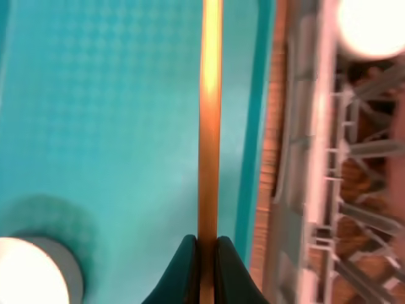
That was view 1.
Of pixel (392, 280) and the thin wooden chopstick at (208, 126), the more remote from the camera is pixel (392, 280).
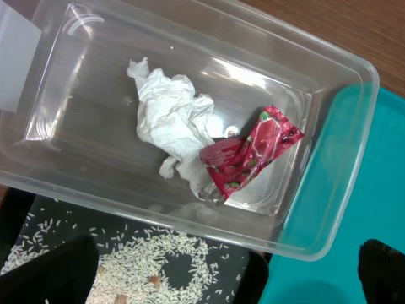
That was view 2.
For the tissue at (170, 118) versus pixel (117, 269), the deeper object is pixel (117, 269).
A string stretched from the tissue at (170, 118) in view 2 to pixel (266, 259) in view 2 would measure 21.0 centimeters.
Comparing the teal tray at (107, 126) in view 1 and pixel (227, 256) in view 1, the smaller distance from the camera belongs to pixel (227, 256) in view 1.
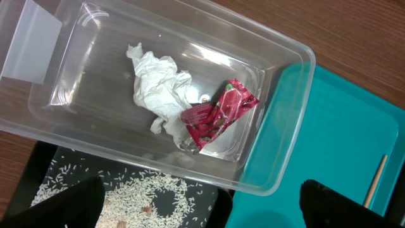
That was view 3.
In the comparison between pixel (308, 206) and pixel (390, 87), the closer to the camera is pixel (308, 206).
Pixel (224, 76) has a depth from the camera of 32.5 centimeters.
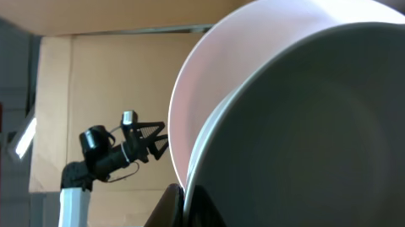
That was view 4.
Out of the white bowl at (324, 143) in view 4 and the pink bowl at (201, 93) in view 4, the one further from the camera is the pink bowl.
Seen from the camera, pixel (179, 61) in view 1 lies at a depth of 28.4 centimeters.
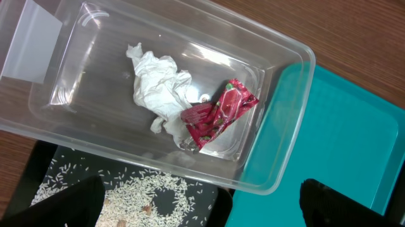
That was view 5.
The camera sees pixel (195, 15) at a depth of 25.7 centimeters.
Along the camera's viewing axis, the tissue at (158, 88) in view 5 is 26.0 centimeters out.
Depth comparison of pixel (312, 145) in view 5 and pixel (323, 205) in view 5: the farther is pixel (312, 145) in view 5.
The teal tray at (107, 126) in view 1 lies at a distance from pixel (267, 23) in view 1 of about 19.4 centimeters.
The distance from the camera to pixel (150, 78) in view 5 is 26.0 centimeters.
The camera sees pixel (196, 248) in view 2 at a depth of 32.2 centimeters.
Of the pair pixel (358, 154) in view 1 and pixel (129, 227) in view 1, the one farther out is pixel (129, 227) in view 1.
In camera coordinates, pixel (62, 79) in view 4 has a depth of 113.3 centimeters.
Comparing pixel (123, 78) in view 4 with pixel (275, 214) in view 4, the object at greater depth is pixel (123, 78) in view 4.
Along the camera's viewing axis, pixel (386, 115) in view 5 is 39.8 centimeters out.
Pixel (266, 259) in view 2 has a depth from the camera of 33.3 centimeters.
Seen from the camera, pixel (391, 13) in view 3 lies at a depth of 39.4 centimeters.
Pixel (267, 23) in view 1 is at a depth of 27.1 centimeters.
